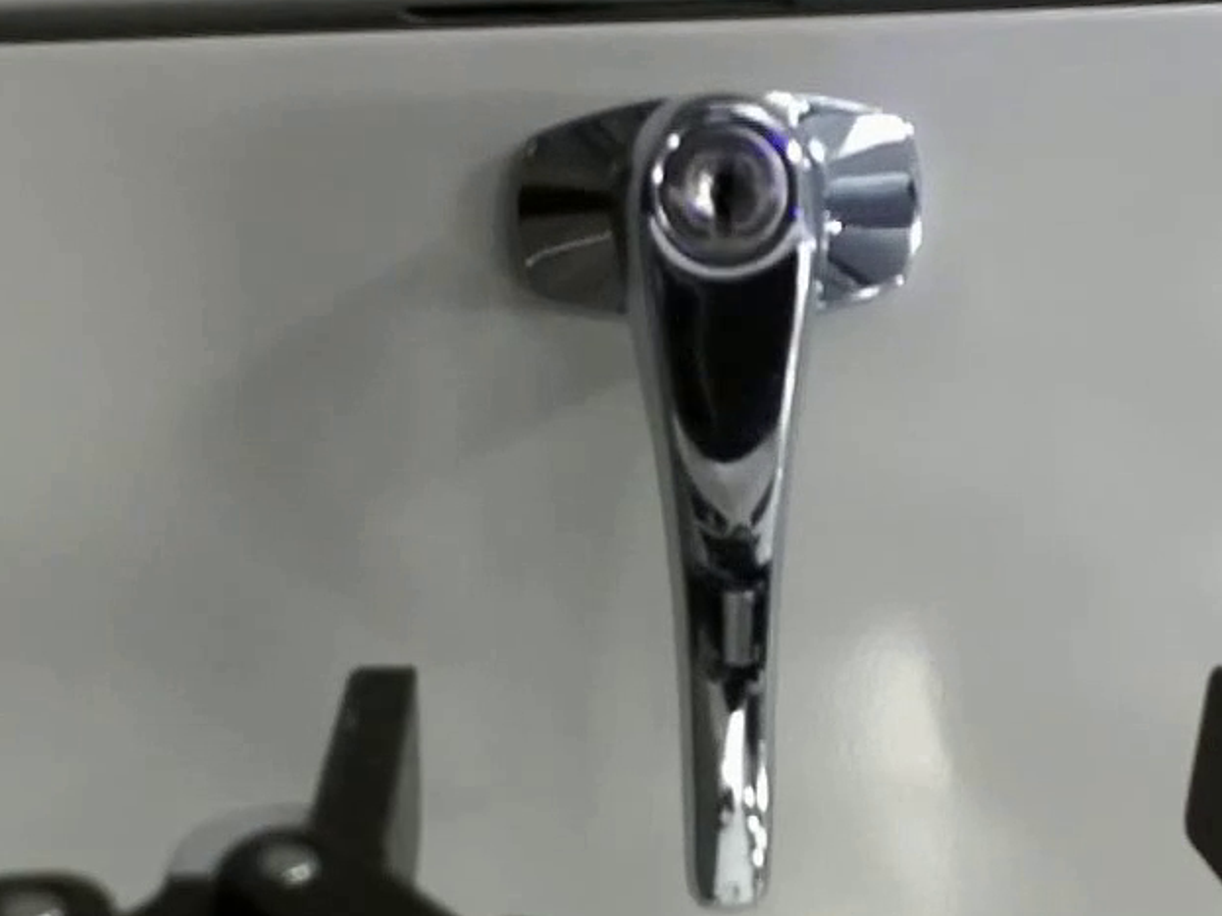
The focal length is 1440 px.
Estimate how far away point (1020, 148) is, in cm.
20.9
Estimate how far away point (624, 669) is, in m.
0.23
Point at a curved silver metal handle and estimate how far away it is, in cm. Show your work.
Pixel: (718, 210)
Edges: (717, 97), (717, 905)
Size in pixels = 905 - 97 = 808 px
True size ≈ 10.6 cm
Distance = focal length * true size / size in pixels = 1440 * 10.6 / 808 = 18.9 cm
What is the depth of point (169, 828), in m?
0.23
